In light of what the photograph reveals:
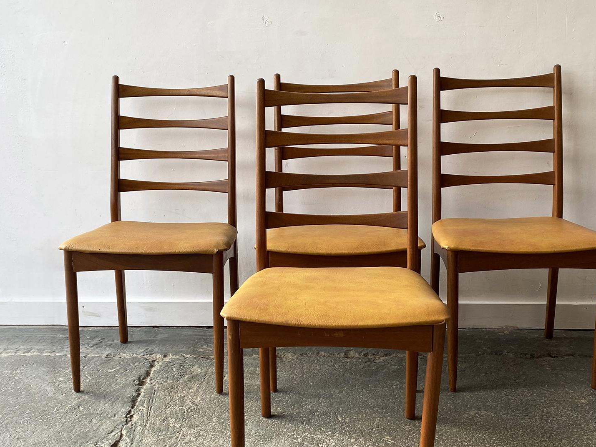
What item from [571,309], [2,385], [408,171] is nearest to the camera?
[408,171]

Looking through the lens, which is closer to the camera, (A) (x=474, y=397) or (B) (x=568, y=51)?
(A) (x=474, y=397)

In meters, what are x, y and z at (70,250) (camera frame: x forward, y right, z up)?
(1.80, -0.67, -0.08)

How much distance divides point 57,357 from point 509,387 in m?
1.56

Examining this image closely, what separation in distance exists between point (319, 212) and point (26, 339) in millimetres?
1242

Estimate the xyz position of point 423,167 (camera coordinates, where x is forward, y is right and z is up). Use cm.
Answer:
(231, 49, 22)

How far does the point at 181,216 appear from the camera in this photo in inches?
96.1

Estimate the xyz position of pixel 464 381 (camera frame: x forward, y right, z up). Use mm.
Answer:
(1871, 537, -510)

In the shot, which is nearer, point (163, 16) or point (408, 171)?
point (408, 171)

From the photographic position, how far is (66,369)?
2053mm

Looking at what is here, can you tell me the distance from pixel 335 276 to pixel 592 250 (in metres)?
0.82

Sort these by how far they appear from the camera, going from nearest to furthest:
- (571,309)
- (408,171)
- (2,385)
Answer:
(408,171) < (2,385) < (571,309)

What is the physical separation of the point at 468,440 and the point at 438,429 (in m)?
0.09

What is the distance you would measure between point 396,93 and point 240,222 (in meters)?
1.06

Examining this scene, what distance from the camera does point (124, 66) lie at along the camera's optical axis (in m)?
2.38

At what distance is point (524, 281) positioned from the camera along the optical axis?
2.36 meters

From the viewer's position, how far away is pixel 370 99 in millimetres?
1518

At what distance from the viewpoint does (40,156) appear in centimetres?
246

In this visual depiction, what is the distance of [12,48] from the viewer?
241 cm

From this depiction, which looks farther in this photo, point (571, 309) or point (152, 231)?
point (571, 309)

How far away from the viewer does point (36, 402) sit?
1801 millimetres

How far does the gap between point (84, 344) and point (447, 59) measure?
5.76 feet

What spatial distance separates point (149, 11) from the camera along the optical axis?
7.69 ft
